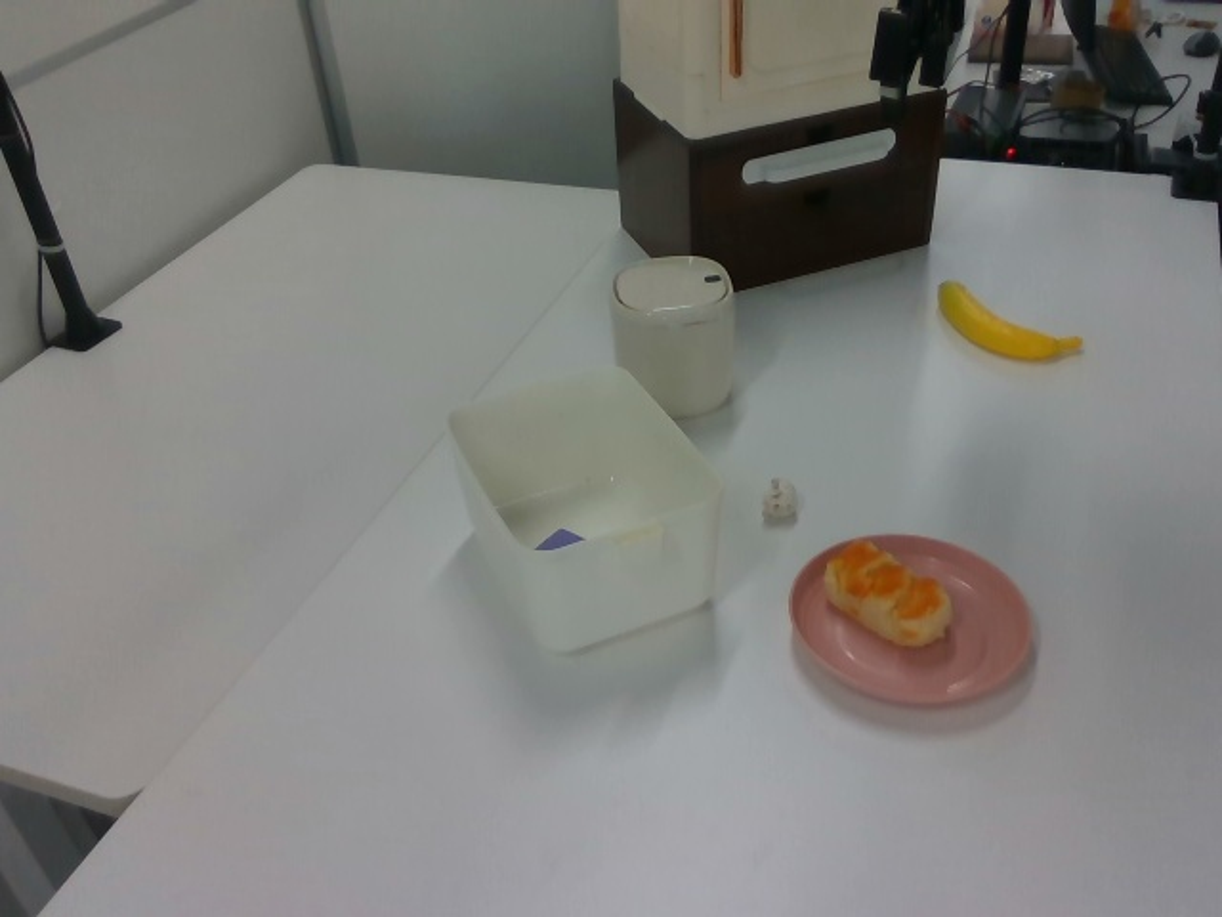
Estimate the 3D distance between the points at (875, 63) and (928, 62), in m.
0.123
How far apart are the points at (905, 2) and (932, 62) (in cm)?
11.4
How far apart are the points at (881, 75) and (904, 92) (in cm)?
3.4
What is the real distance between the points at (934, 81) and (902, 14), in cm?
13.8
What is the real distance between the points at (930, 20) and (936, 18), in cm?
0.6
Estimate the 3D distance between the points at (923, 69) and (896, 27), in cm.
13.7
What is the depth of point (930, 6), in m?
1.007
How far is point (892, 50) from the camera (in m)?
0.986
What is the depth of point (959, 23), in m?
1.081
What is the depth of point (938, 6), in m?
1.022
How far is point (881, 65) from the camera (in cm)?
100.9
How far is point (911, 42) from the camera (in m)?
1.020
